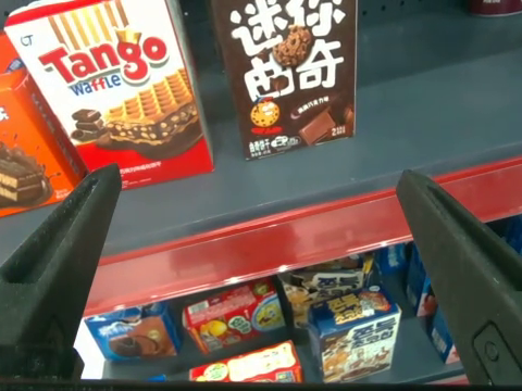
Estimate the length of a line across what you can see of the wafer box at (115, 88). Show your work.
True span ≈ 9.3 cm
Opposite edges: (49, 103), (193, 71)
Span in pixels = √((193 - 49)² + (103 - 71)²) = 148 px
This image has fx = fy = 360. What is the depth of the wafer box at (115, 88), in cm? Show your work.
Distance = focal length × true span / span in pixels = 360 × 9.3 / 148 = 22.6 cm
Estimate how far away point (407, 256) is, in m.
0.573
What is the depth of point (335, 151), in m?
0.267
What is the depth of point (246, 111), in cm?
25.3
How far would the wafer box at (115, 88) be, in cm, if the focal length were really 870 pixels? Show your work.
Distance = focal length × true span / span in pixels = 870 × 9.3 / 148 = 54.7 cm
